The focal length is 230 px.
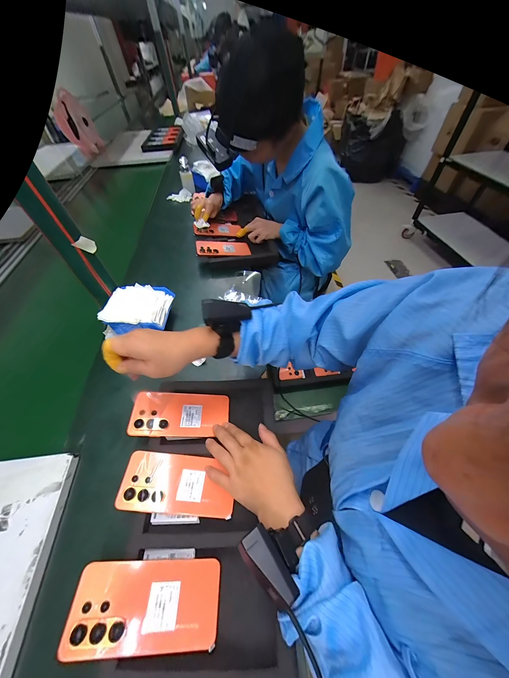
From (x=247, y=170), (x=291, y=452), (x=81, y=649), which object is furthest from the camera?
(x=247, y=170)

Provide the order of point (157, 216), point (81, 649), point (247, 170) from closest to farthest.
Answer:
point (81, 649) < point (247, 170) < point (157, 216)

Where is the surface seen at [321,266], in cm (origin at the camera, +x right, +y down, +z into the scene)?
(22.0, -23.8, 75.3)

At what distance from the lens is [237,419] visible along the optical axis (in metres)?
0.447

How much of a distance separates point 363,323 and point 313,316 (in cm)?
6.7

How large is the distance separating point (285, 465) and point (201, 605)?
0.629 feet

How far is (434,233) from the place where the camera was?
1784 mm

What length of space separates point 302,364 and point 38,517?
46.3cm

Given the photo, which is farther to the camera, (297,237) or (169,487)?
(297,237)

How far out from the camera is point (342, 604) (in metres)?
0.207

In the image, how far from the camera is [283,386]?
0.701 metres

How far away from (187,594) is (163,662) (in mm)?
54

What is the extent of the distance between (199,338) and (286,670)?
1.263 ft

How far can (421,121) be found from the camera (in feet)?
4.886

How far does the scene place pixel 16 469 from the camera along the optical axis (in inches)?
14.70

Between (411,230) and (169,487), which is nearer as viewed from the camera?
(169,487)

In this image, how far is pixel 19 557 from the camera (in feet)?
1.027

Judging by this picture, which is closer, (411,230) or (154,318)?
(154,318)

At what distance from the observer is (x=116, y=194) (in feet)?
4.633

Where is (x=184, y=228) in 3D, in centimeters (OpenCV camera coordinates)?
(-24.2, -38.0, 79.3)

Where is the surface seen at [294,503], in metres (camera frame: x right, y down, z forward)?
(0.052, 0.213, 0.298)

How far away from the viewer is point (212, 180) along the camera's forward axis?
76.7 centimetres

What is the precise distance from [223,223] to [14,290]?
2.144 ft
